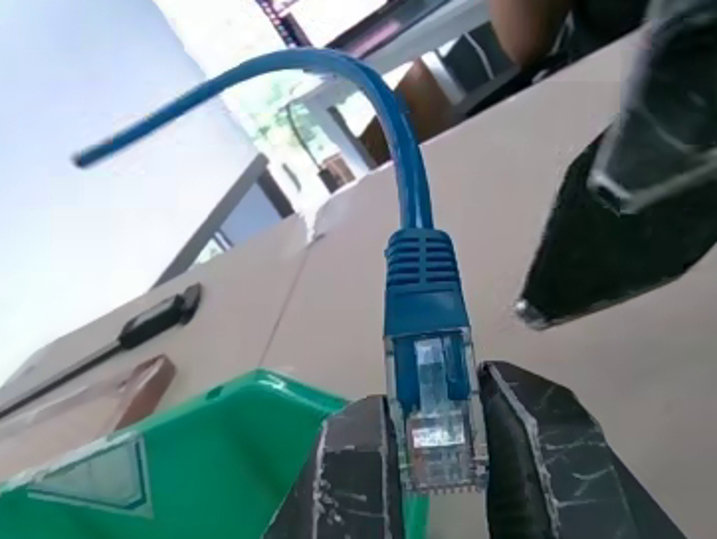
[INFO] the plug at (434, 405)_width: 1.0 cm
